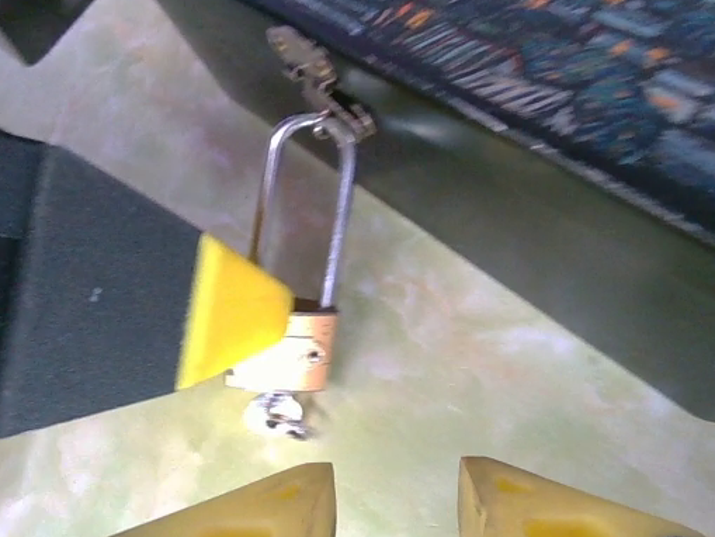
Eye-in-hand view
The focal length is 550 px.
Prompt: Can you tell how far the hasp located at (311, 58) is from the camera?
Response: 0.126 meters

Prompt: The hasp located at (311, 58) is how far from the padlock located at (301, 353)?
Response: 0.077 meters

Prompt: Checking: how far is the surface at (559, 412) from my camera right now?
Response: 0.149 meters

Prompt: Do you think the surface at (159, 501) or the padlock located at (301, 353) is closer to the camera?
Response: the padlock located at (301, 353)

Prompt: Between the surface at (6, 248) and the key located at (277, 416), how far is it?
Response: 0.092 meters

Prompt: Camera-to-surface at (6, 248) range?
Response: 0.111 meters

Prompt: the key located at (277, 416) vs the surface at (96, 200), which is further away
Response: the key located at (277, 416)

